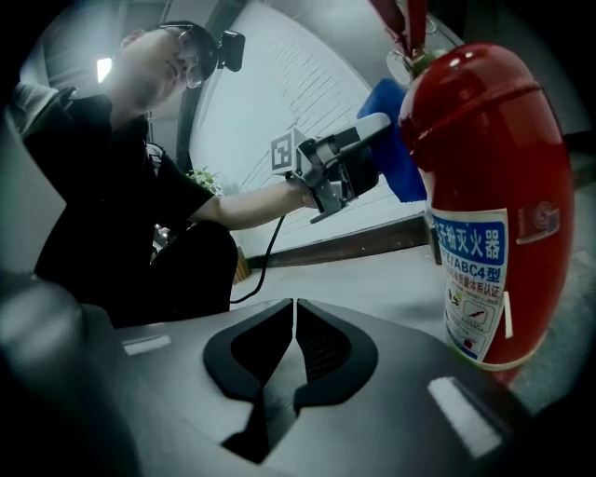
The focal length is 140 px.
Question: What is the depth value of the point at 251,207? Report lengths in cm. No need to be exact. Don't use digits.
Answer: Twenty-eight centimetres

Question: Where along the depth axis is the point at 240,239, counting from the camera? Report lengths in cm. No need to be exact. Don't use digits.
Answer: One hundred ninety-seven centimetres

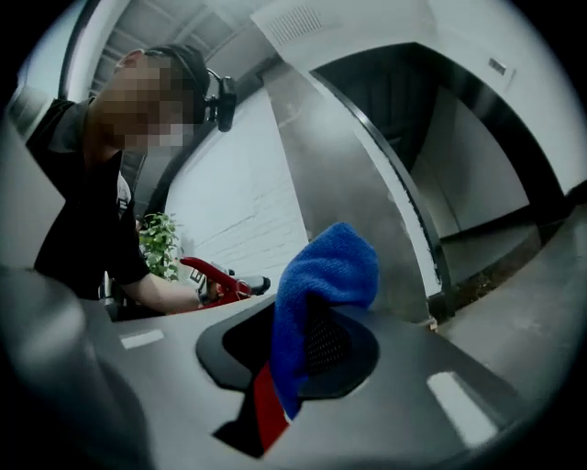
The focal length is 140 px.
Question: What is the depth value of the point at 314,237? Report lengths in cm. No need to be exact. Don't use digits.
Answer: Fifty-eight centimetres

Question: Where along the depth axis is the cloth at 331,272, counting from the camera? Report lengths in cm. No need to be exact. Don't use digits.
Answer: Eight centimetres

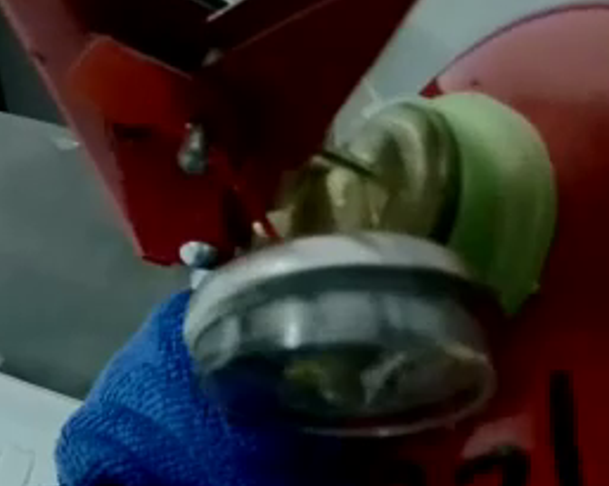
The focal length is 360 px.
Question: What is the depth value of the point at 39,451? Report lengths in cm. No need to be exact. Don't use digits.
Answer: Forty-two centimetres

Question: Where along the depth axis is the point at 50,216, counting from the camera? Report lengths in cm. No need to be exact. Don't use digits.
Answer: Forty-one centimetres

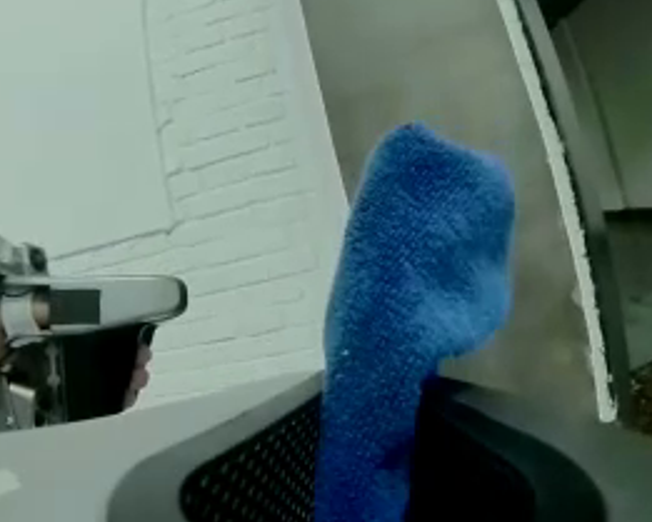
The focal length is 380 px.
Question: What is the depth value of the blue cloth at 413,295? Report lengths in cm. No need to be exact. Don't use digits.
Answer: Nine centimetres

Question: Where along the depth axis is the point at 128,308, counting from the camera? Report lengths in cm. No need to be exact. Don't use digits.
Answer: Twenty centimetres

